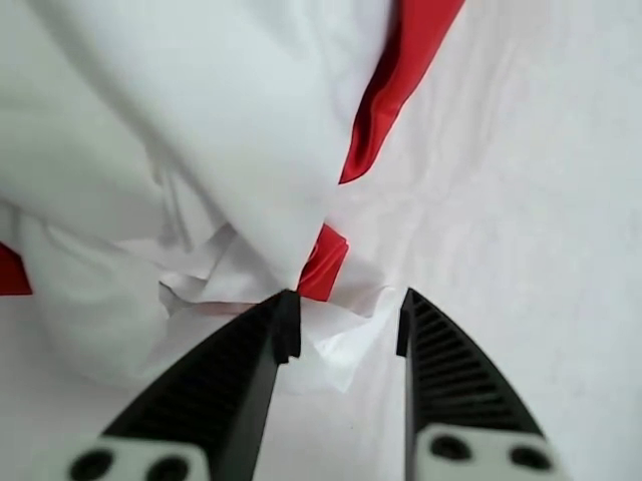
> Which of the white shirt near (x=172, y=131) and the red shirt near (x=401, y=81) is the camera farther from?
The red shirt.
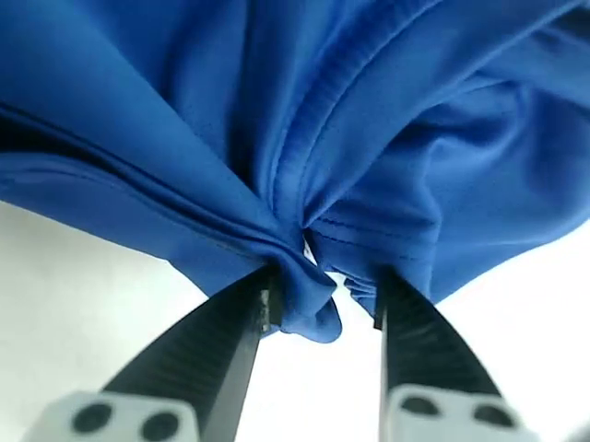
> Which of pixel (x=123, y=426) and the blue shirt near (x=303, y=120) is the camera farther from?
The blue shirt near (x=303, y=120).
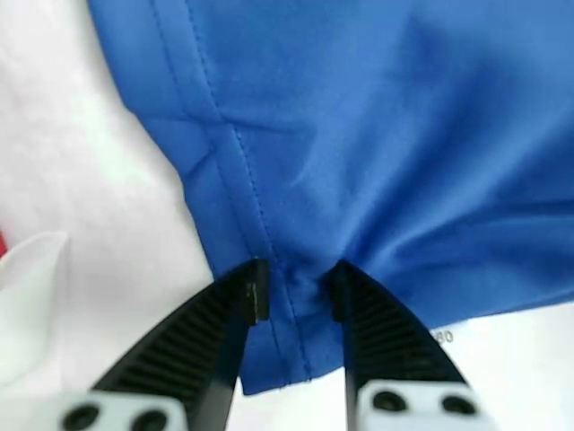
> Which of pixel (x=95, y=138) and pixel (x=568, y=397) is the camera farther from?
Pixel (x=568, y=397).
